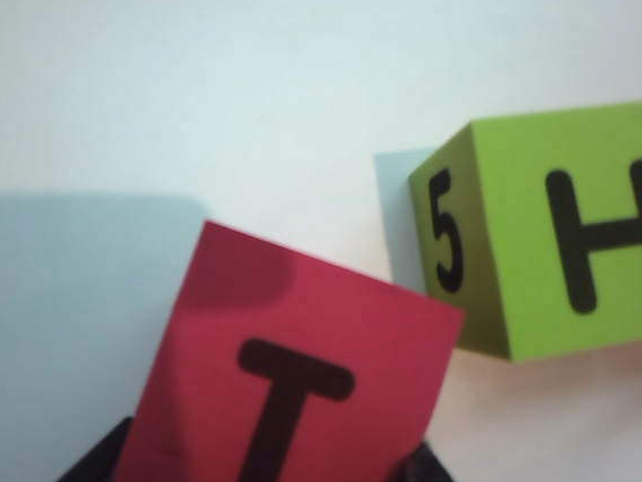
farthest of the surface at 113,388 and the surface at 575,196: The surface at 113,388.
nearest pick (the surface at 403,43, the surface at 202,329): The surface at 202,329.
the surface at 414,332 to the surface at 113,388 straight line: 0.094 metres.
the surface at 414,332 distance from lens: 0.089 metres.
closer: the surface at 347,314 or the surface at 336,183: The surface at 347,314.
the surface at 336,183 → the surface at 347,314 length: 0.074 metres.
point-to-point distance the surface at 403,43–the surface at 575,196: 0.080 metres.
